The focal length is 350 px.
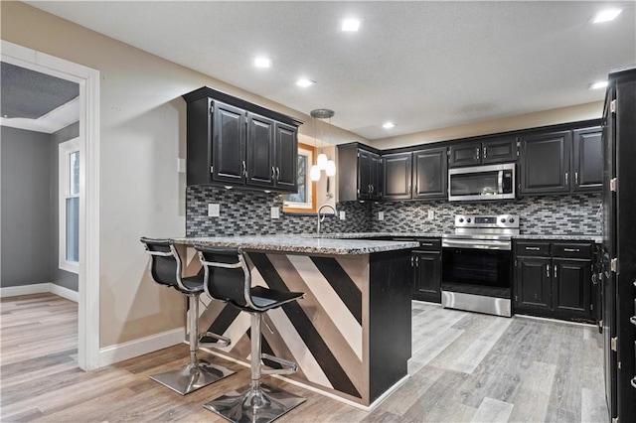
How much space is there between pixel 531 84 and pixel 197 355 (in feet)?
13.4

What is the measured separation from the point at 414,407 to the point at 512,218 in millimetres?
3431

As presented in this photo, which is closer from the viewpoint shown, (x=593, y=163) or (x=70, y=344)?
(x=70, y=344)

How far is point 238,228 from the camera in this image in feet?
12.2

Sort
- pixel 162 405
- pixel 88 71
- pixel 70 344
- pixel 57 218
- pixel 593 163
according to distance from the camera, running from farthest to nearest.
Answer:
pixel 57 218, pixel 593 163, pixel 70 344, pixel 88 71, pixel 162 405

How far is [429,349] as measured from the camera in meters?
3.06

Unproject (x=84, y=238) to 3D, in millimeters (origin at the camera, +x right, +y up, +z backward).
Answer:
(-1756, -206, -2643)

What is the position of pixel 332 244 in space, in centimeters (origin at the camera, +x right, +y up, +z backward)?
(9, -21, -220)

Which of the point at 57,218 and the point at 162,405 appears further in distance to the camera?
the point at 57,218

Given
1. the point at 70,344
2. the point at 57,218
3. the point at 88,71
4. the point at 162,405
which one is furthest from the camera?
the point at 57,218

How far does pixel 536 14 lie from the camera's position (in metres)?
2.43

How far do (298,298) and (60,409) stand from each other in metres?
1.52

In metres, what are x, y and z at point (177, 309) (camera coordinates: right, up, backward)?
(-1.29, -0.89, -3.21)

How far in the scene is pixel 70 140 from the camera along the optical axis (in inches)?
198

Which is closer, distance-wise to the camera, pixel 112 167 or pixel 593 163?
pixel 112 167

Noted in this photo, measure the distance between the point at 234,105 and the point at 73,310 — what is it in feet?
10.9

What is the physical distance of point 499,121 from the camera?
4.88 meters

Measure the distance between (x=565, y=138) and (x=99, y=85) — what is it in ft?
15.9

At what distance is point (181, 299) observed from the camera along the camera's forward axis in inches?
127

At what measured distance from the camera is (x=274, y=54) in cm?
304

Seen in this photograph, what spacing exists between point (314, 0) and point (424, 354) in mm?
2801

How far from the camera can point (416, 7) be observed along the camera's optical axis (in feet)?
7.67

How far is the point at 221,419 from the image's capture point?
1941mm
